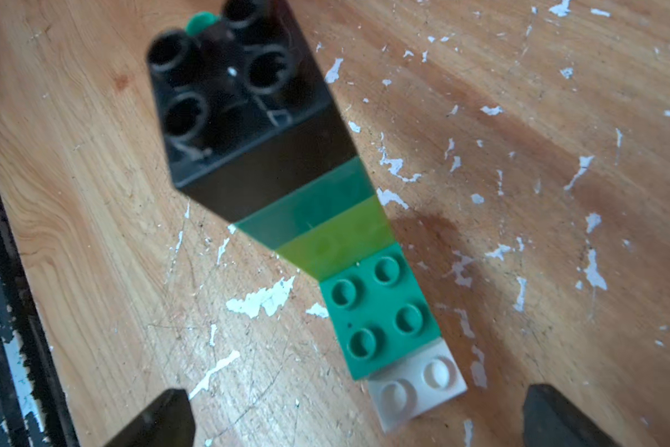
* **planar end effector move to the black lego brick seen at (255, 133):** 18 mm to the left / 68 mm up
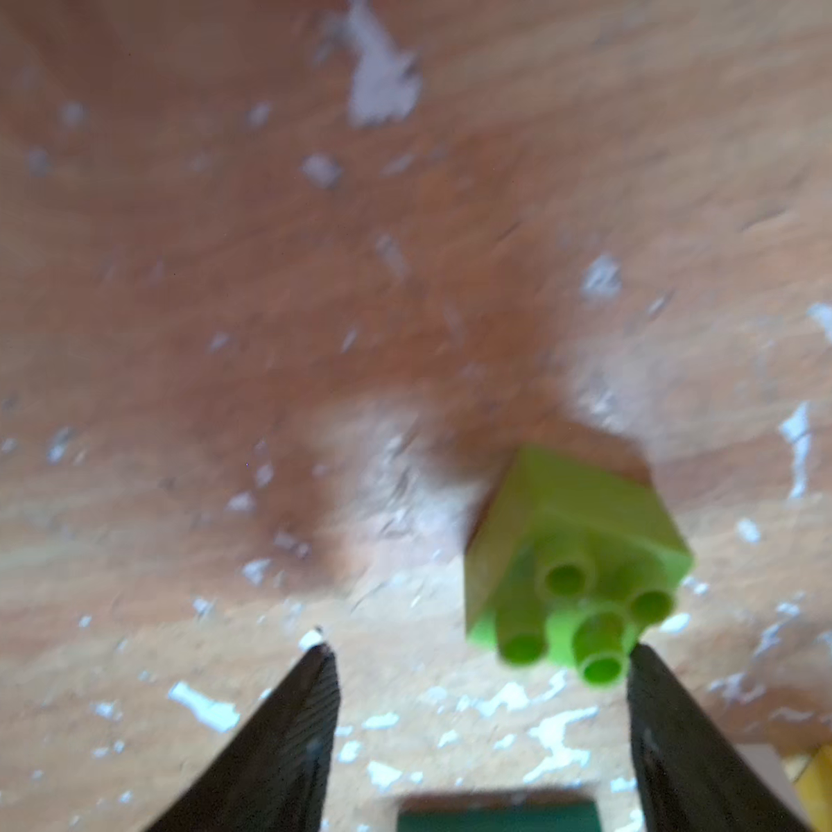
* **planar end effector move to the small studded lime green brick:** 17 mm to the right / 32 mm up
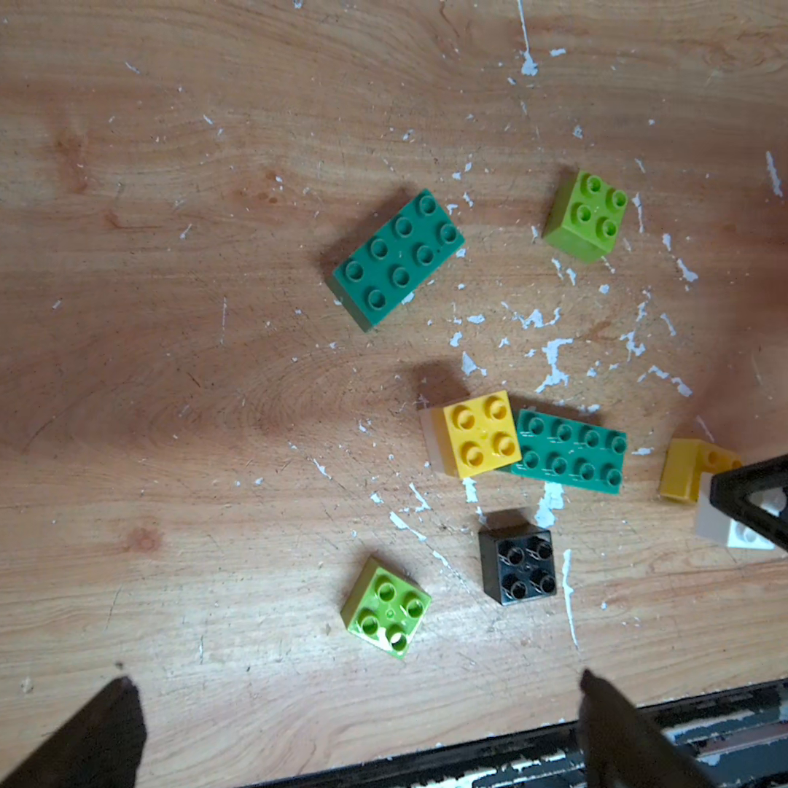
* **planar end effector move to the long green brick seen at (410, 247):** 28 mm to the right / 52 mm up
